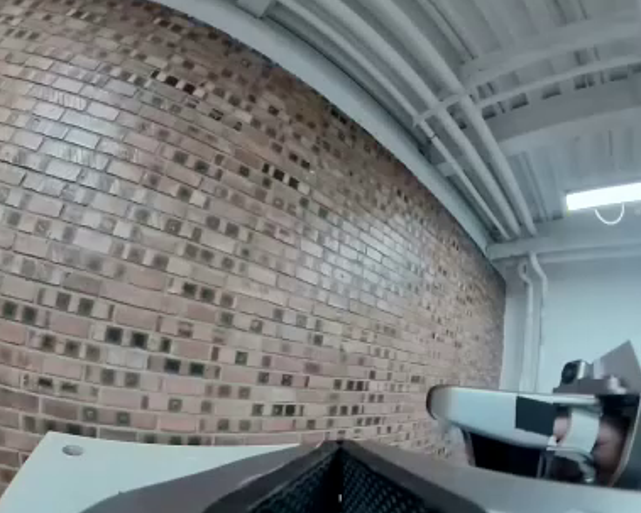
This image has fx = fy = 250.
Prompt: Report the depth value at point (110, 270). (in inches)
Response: 25.6 inches

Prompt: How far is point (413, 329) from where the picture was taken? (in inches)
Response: 55.7 inches

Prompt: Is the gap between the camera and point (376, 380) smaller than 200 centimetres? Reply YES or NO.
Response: YES

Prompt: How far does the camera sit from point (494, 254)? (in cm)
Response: 236.8 centimetres

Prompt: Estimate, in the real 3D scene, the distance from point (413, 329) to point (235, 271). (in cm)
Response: 107.0 centimetres

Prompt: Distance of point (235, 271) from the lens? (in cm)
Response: 87.8 centimetres

